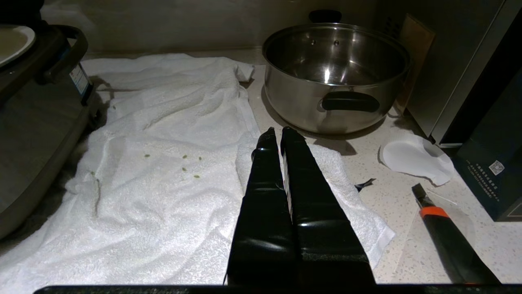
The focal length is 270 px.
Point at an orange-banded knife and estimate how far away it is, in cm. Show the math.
Location: (444, 228)
Edge pixels: (436, 250), (460, 231)
Apparent size = √((460 - 436)² + (250 - 231)²) = 31 px
Physical size ≈ 3.5 cm
Depth = focal length × physical size / apparent size = 270 × 3.5 / 31 = 30.5 cm
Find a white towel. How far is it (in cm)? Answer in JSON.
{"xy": [163, 163], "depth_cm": 39.8}
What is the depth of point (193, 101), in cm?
49.2
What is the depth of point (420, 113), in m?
0.423
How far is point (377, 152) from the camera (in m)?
0.405
